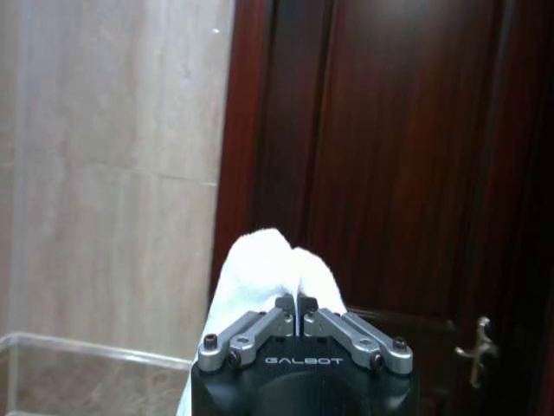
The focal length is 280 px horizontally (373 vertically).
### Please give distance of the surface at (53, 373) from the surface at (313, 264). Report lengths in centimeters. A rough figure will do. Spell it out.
Sixty-six centimetres

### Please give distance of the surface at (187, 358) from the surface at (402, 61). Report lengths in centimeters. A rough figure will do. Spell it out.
Seventy-two centimetres

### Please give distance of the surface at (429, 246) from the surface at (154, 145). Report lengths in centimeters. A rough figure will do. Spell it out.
Sixty-eight centimetres

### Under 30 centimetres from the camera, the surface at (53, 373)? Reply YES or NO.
NO

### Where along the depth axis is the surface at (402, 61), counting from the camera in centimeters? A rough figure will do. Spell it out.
Sixty-nine centimetres

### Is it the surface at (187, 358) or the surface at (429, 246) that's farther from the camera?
The surface at (429, 246)

